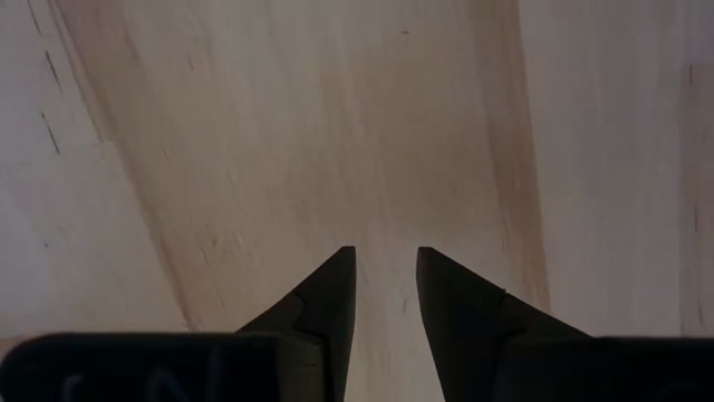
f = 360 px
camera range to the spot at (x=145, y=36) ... 11.1 cm
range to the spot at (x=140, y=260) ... 13.0 cm
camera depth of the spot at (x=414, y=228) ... 12.4 cm
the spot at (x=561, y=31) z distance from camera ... 10.7 cm
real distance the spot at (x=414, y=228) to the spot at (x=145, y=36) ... 10.5 cm
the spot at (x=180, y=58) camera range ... 11.2 cm
